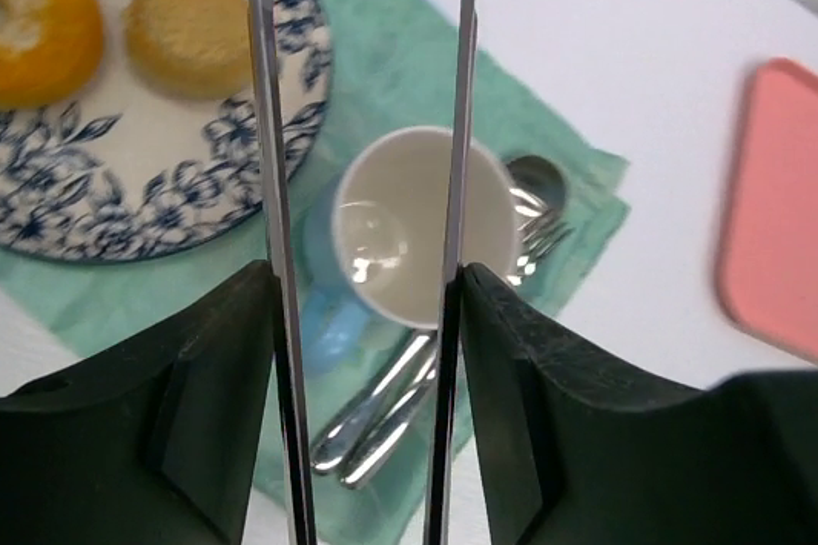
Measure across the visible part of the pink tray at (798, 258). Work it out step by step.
Actual size ≈ 22.5 cm
Edges: (798, 65), (798, 352)
Size in the image = 352 - 65 = 287 px
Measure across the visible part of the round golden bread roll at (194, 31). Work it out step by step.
Actual size ≈ 5.6 cm
Edges: (126, 36), (248, 28)
Size in the image = √((248 - 126)² + (36 - 28)²) = 122 px
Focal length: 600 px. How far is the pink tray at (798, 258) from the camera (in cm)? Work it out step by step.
Depth = focal length · actual size / size in the image = 600 · 22.5 / 287 = 47.0 cm
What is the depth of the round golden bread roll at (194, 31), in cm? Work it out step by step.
Depth = focal length · actual size / size in the image = 600 · 5.6 / 122 = 27.5 cm
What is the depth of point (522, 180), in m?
0.354
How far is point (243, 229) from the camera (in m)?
0.308
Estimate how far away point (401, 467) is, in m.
0.315
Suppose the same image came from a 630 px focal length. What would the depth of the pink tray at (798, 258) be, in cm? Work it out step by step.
Depth = focal length · actual size / size in the image = 630 · 22.5 / 287 = 49.4 cm
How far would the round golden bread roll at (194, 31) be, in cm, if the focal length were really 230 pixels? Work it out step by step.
Depth = focal length · actual size / size in the image = 230 · 5.6 / 122 = 10.6 cm
